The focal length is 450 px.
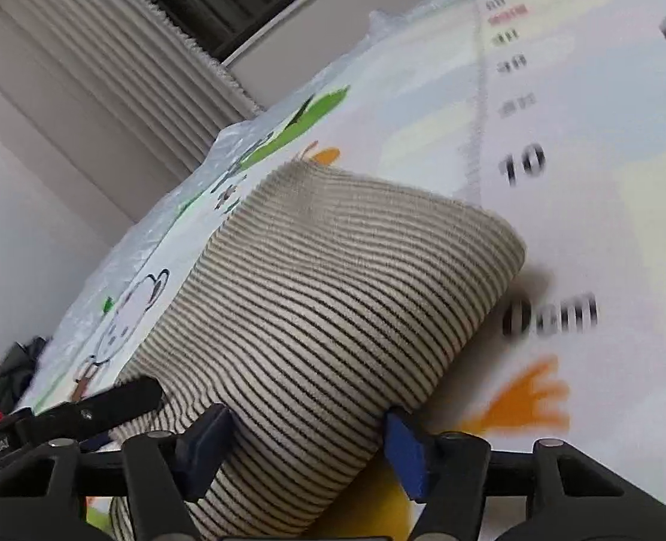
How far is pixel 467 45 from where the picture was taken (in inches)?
19.40

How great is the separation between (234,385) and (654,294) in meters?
0.16

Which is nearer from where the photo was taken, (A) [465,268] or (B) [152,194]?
(A) [465,268]

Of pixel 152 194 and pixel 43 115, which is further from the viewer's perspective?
pixel 152 194

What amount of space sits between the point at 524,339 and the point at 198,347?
128 millimetres

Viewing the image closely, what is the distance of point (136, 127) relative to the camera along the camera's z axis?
7.324 ft

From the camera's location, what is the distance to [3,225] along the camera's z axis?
151.4 centimetres

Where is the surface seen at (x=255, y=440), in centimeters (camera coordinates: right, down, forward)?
(-2.3, 5.1, 12.5)

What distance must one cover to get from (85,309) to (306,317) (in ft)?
3.91

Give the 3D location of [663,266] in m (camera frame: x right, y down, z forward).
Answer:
(0.132, -0.005, 0.141)

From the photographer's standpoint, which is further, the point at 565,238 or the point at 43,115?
the point at 43,115

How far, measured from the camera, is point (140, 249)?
105.1 cm

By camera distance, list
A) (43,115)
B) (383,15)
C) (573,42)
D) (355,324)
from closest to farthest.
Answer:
(355,324) < (573,42) < (383,15) < (43,115)

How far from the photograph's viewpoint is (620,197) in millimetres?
179

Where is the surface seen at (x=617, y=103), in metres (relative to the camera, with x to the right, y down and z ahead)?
(0.179, -0.108, 0.223)

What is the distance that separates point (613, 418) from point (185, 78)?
2357 millimetres

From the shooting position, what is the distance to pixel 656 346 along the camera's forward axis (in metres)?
0.12

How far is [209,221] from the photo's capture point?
69.8cm

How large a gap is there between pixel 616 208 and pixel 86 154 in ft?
7.78

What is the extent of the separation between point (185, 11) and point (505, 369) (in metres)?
2.51

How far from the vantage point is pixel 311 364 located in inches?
5.20

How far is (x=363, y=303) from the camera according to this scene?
0.14m

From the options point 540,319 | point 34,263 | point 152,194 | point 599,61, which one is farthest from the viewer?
point 152,194
